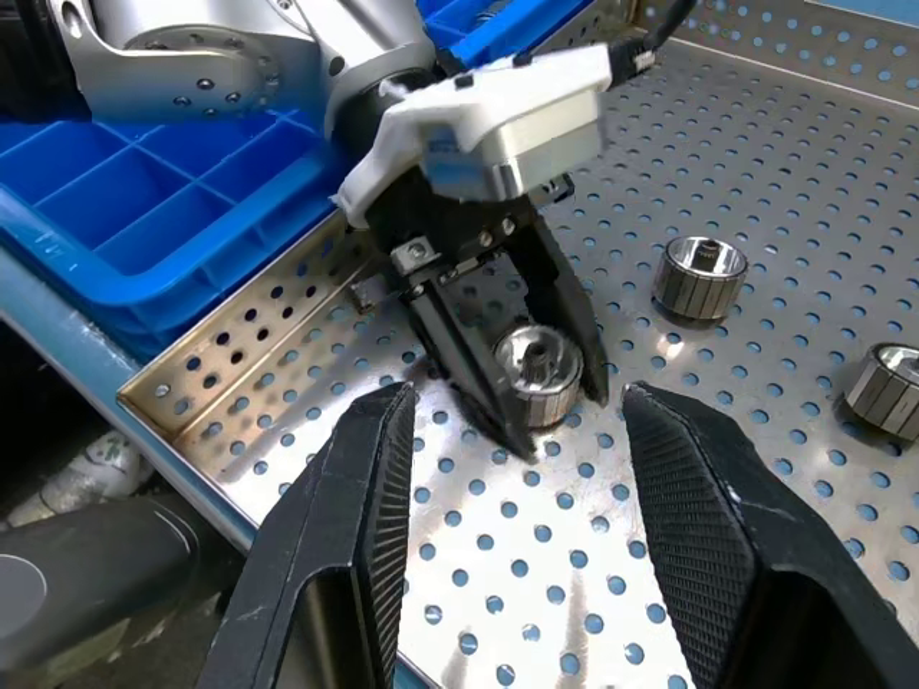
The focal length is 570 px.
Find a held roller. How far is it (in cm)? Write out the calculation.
Location: (533, 366)
Edges: (523, 324), (564, 414)
Apparent size = √((564 - 523)² + (414 - 324)²) = 99 px
True size ≈ 3.9 cm
Distance = focal length × true size / apparent size = 570 × 3.9 / 99 = 22.5 cm
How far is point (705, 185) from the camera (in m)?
0.295
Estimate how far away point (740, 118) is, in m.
0.323
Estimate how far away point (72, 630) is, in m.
0.308
